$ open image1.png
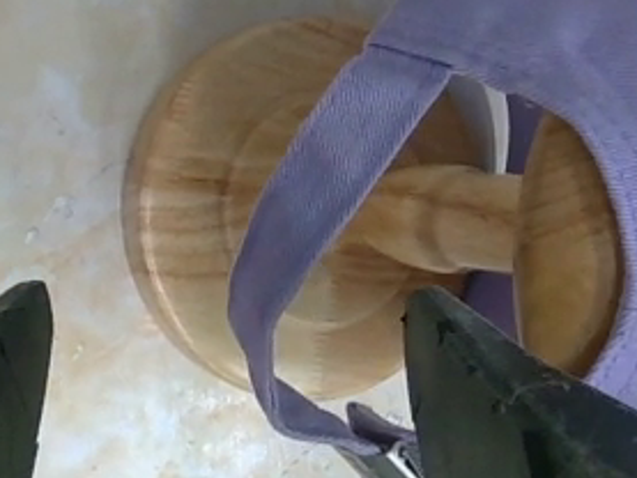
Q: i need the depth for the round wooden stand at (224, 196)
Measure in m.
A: About 0.335 m
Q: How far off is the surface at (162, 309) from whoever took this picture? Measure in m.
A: About 0.332 m
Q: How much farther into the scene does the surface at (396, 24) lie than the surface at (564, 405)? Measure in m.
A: About 0.075 m
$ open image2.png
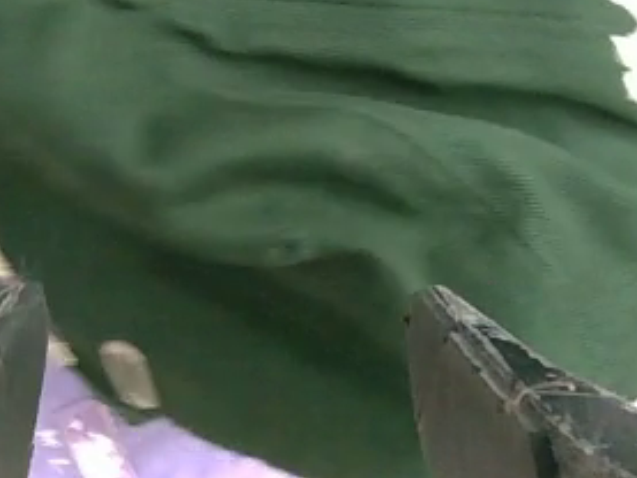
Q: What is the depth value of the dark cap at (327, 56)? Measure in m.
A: About 0.157 m
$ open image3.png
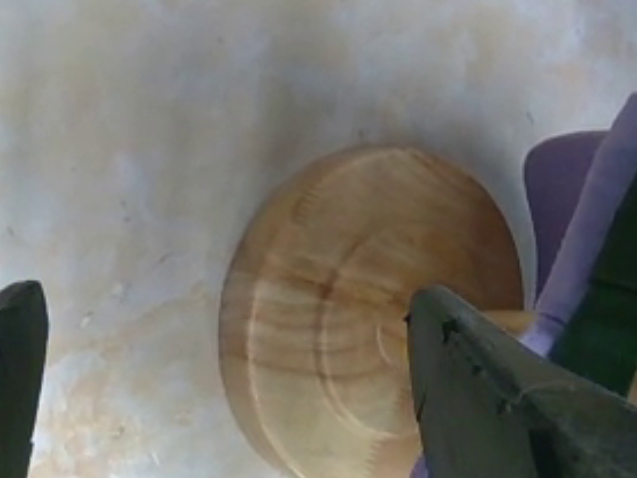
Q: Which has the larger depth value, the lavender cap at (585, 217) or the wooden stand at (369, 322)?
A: The wooden stand
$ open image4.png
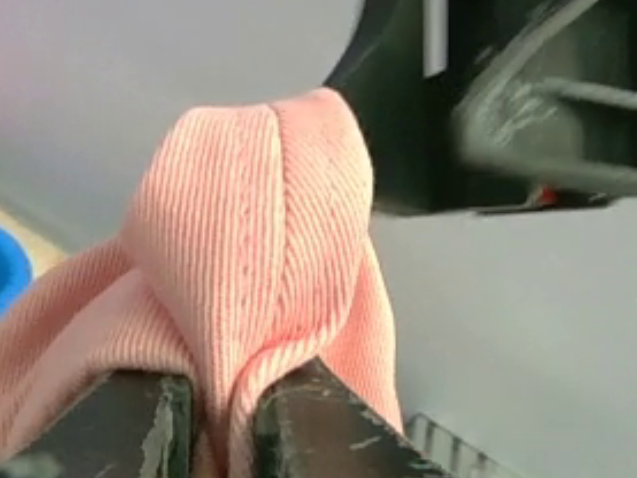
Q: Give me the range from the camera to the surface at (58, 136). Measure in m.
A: About 0.807 m
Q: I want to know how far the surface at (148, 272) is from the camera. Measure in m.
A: About 0.110 m
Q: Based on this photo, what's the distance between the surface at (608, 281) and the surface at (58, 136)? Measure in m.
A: About 0.496 m
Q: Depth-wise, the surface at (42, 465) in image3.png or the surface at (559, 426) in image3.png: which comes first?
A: The surface at (559, 426) in image3.png
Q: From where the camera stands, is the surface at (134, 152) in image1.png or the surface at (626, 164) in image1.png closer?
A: The surface at (626, 164) in image1.png
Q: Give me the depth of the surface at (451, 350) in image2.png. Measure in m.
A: About 0.123 m
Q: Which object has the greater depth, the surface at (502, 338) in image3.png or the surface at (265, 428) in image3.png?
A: The surface at (265, 428) in image3.png
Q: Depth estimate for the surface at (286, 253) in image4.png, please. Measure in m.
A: About 0.109 m
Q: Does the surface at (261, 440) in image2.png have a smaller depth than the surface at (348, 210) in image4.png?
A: No
